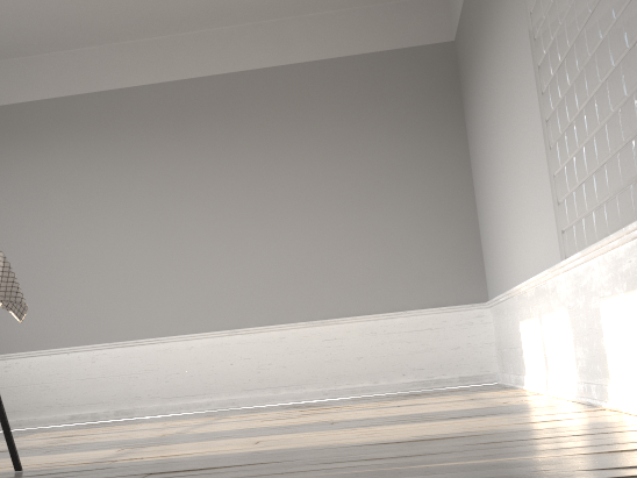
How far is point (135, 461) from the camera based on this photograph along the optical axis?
347cm

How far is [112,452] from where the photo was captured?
158 inches

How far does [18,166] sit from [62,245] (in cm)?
75

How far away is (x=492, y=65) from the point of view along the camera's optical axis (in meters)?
6.15

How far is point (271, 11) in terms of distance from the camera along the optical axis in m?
7.96

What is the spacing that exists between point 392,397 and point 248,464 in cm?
413

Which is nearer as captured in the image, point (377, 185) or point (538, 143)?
point (538, 143)

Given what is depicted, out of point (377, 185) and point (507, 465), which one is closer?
point (507, 465)

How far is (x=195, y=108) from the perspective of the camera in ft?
26.7

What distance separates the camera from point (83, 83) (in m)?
8.20

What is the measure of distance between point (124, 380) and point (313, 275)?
1.68 meters

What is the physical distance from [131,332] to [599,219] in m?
4.96

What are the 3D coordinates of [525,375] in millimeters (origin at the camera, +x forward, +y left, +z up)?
(6267, -1229, -812)

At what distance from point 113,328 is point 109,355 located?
210 millimetres

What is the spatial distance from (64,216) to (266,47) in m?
2.10

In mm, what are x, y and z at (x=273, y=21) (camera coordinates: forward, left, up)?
(8165, 358, 1723)

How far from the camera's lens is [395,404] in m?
5.89

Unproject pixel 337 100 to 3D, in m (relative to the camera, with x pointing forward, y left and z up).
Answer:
(8.06, -0.14, 1.08)

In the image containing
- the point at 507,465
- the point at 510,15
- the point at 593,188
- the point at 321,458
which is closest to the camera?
the point at 507,465

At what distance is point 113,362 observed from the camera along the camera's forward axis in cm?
792

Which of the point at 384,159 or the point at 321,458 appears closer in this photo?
the point at 321,458

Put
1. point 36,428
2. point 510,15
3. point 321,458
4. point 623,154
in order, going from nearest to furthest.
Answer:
point 321,458, point 623,154, point 510,15, point 36,428

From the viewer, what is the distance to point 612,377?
3934 millimetres
